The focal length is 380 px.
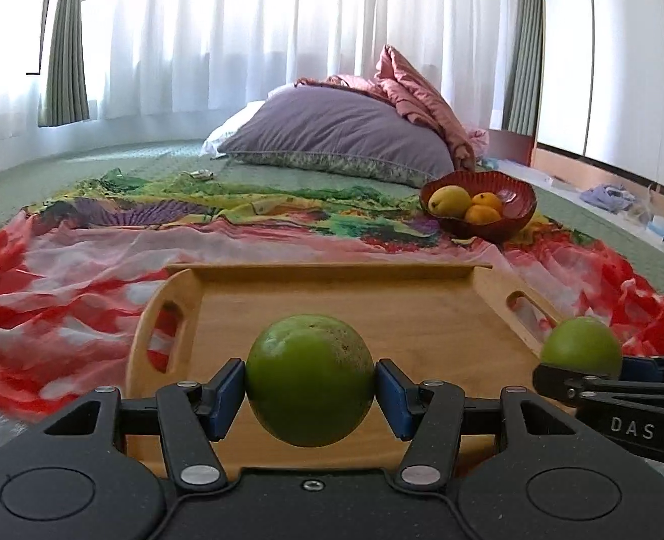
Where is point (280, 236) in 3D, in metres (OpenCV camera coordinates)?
(-0.072, -0.047, 0.517)

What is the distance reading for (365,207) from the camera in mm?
670

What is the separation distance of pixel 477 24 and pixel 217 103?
1319 mm

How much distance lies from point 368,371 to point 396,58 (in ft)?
4.146

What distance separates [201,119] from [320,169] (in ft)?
2.855

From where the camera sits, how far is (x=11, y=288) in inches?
12.18

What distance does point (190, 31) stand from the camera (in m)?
1.335

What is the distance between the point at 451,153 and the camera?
1.035m

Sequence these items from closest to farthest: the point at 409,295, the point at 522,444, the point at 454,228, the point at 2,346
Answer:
the point at 522,444 < the point at 2,346 < the point at 409,295 < the point at 454,228

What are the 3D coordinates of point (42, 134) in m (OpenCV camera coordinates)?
(-1.319, -0.632, 1.262)

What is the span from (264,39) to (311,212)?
1.249 meters

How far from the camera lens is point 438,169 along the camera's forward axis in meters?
0.936

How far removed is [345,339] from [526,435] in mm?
79

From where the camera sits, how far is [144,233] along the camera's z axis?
0.456 metres

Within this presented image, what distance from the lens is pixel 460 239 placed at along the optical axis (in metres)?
0.581

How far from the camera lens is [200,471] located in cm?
5.9

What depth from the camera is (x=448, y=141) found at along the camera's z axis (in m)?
1.039

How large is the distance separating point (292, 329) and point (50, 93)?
5.650 feet

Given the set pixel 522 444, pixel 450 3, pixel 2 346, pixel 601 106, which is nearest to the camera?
pixel 522 444

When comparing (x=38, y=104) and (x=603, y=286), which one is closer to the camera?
(x=603, y=286)

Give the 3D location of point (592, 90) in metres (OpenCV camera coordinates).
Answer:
(1.059, -0.719, 1.115)

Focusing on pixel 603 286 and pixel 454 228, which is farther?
pixel 454 228

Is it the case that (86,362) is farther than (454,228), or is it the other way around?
(454,228)
